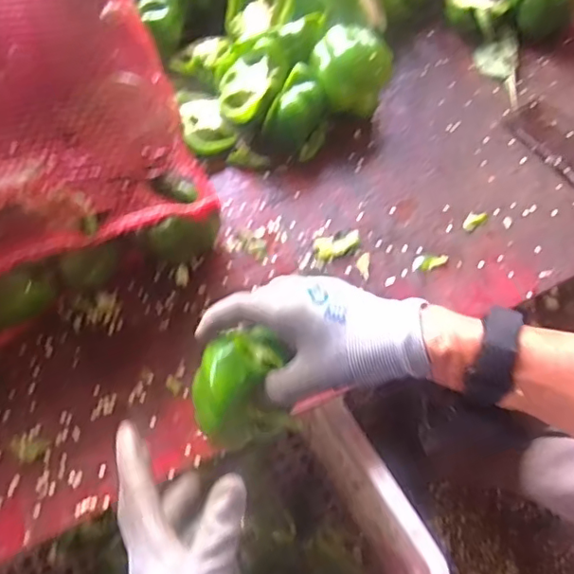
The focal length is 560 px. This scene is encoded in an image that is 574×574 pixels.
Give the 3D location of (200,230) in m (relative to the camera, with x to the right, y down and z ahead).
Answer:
(-0.080, -0.052, 0.527)

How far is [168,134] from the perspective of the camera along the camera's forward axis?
1.714ft

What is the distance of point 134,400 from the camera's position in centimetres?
51.5

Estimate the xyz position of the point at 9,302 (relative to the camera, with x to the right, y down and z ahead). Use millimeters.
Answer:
(-259, 15, 540)

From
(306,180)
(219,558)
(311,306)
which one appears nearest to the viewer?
(219,558)

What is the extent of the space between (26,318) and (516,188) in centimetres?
53.2

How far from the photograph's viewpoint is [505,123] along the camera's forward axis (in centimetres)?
67.3

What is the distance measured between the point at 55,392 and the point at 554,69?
0.692 metres

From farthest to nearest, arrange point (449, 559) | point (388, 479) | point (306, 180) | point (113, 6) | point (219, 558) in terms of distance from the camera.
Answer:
point (449, 559) > point (306, 180) > point (388, 479) > point (113, 6) > point (219, 558)

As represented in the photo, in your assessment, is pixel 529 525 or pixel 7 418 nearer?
pixel 7 418

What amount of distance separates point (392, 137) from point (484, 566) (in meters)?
0.591

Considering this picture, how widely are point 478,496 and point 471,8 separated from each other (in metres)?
0.663

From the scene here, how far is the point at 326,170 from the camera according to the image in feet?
2.110

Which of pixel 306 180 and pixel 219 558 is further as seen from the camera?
pixel 306 180

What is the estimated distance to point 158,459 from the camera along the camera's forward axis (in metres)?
0.491

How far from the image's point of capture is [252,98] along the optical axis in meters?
0.621

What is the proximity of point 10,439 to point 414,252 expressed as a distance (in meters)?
0.417

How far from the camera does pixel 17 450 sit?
493 mm

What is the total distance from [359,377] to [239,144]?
14.85 inches

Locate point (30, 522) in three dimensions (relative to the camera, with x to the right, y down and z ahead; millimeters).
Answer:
(-207, 191, 468)

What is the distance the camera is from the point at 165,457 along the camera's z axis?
1.611 feet

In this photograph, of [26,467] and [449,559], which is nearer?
[26,467]

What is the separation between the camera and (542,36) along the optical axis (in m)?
0.706
